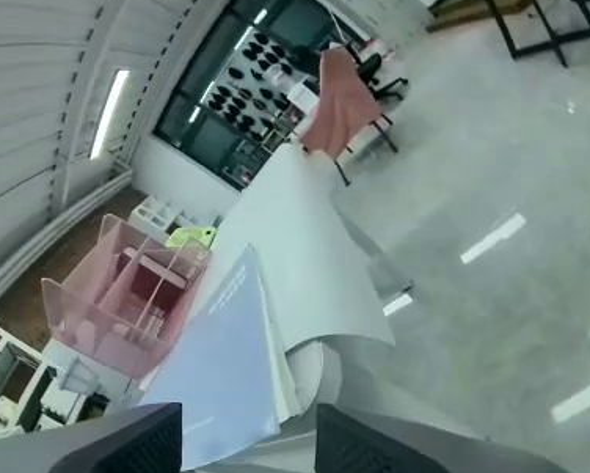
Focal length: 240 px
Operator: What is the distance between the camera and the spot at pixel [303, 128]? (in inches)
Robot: Approx. 161.2 inches
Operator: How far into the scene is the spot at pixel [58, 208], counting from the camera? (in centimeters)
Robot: Approx. 243.7 centimeters
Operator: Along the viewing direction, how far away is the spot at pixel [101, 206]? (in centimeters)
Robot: Approx. 342.8 centimeters
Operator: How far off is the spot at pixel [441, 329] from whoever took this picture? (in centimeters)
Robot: Approx. 83.8 centimeters
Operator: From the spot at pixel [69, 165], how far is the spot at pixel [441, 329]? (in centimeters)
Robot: Approx. 393.0 centimeters
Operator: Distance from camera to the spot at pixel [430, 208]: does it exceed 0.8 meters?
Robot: Yes
